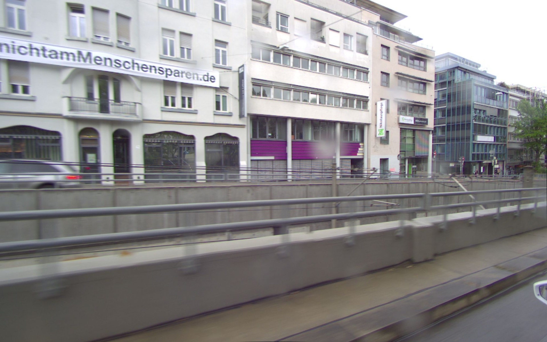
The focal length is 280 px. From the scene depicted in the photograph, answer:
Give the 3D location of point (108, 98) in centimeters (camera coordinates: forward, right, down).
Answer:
(1871, -1118, -478)

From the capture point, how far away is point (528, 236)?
573cm

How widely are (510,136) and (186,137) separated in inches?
2590

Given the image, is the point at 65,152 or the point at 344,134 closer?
the point at 65,152

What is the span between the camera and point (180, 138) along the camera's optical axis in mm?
20976

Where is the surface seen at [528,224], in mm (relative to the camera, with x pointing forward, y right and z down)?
(6470, 5839, 1146)

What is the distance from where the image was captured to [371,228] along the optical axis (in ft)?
52.0

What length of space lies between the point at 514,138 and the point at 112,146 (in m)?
71.4

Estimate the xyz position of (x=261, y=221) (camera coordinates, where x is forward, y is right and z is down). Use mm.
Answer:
(12204, -609, 2038)

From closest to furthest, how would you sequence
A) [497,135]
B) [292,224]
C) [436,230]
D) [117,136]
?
[436,230] → [292,224] → [117,136] → [497,135]

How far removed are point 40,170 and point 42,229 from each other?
1.72 m

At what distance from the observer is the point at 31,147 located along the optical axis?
54.1 ft

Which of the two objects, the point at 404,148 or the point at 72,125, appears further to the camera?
the point at 404,148

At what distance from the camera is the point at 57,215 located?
851 centimetres

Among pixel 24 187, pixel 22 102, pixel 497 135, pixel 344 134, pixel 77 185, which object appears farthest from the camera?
pixel 497 135

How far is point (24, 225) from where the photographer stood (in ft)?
26.8

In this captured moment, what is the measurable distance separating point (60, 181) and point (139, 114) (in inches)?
390

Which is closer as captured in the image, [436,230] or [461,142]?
[436,230]

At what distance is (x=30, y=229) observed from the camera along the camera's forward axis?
821 centimetres

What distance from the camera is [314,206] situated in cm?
1372

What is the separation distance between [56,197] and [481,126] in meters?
59.4

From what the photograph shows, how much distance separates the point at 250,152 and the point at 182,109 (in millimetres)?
6881

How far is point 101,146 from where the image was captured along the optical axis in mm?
18195
